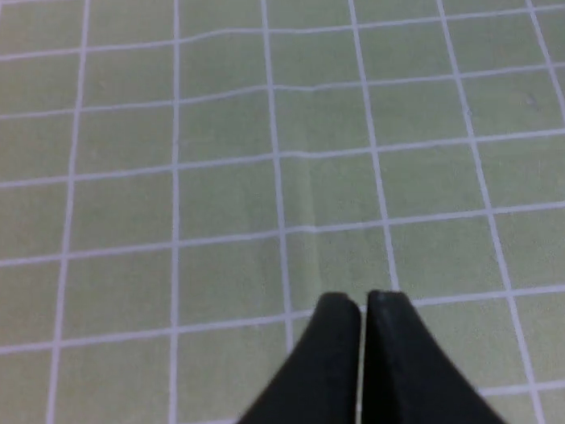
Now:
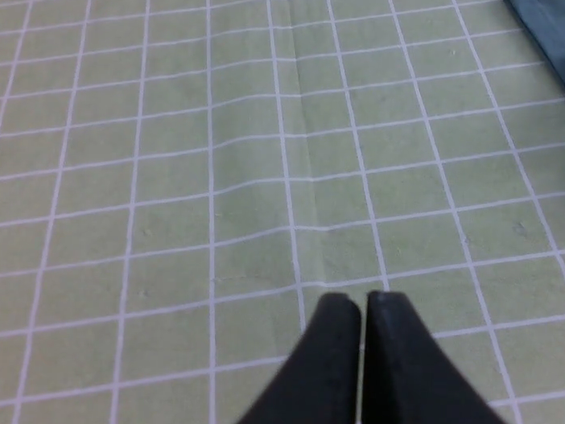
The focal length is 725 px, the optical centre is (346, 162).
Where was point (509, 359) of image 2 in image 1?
[508, 247]
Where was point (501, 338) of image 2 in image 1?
[501, 224]
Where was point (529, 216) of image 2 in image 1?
[543, 87]
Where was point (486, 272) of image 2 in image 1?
[489, 149]
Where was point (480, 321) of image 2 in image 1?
[479, 204]
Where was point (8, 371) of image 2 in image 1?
out of view
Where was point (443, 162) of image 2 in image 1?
[448, 18]
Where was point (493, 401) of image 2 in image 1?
[488, 293]
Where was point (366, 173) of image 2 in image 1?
[358, 27]
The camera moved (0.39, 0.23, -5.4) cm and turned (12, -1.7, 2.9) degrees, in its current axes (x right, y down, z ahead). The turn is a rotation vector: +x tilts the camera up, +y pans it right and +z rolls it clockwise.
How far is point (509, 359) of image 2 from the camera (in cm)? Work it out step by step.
Same point in image 1: (508, 247)
Lens distortion: small
Corrected for the turn = (508, 247) rotated by (-12, 1.7, -2.9) degrees = (547, 399)
Disparity in y = 399 - 359 = 40 px
Pixels from centre = 399 - 162 = 237 px
Depth = (focal length * move down - pixels from centre * move ahead) / disparity = (725 * 0.23 - 237 * (-5.4)) / 40 = (166.75 - (-1279.8)) / 40 = 1446.55 / 40 = 36.2 cm
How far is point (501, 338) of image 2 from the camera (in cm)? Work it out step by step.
Same point in image 1: (501, 224)
Lens distortion: small
Corrected for the turn = (501, 224) rotated by (-12, 1.7, -2.9) degrees = (537, 374)
Disparity in x = 537 - 501 = 36 px
Pixels from centre = 537 - 346 = 191 px
Depth = (focal length * move right - pixels from centre * move ahead) / disparity = (725 * 0.39 - 191 * (-5.4)) / 36 = (282.75 - (-1031.4)) / 36 = 1314.15 / 36 = 36.5 cm
